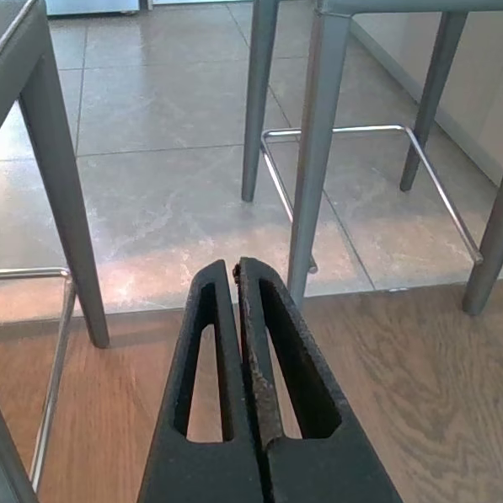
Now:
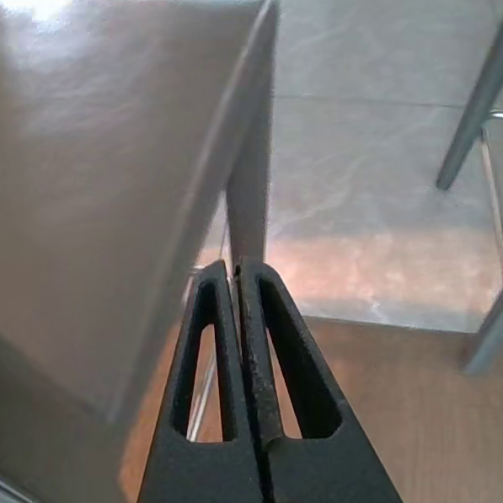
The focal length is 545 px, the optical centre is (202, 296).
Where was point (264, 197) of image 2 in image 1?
[74, 168]
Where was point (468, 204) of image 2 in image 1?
[270, 208]
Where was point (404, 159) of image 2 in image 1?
[213, 185]
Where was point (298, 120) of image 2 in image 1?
[121, 169]
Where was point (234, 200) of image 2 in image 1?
[48, 169]
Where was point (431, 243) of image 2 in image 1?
[246, 240]
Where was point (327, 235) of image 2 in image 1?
[159, 248]
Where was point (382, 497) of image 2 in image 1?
on the gripper
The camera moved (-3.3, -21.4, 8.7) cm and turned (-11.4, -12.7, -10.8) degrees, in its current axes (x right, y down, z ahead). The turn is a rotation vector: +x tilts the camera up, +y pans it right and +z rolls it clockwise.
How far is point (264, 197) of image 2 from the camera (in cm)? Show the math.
In image 1: (74, 168)
Lens distortion: small
Corrected for the turn = (74, 168) rotated by (11.4, 12.7, 10.8) degrees = (230, 39)
Disparity in y = 39 - 197 = -158 px
Pixels from centre = 39 - 296 = -257 px
Depth = (focal length * move down - pixels from centre * move ahead) / disparity = (545 * (-21.4) - (-257) * 8.7) / (-158) = (-11663 - (-2235.9)) / (-158) = -9427.1 / (-158) = 59.7 cm
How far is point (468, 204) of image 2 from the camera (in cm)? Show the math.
In image 1: (270, 208)
Lens distortion: small
Corrected for the turn = (270, 208) rotated by (11.4, 12.7, 10.8) degrees = (434, 111)
Disparity in y = 111 - 204 = -93 px
Pixels from centre = 111 - 296 = -185 px
Depth = (focal length * move down - pixels from centre * move ahead) / disparity = (545 * (-21.4) - (-185) * 8.7) / (-93) = (-11663 - (-1609.5)) / (-93) = -10053.5 / (-93) = 108.1 cm
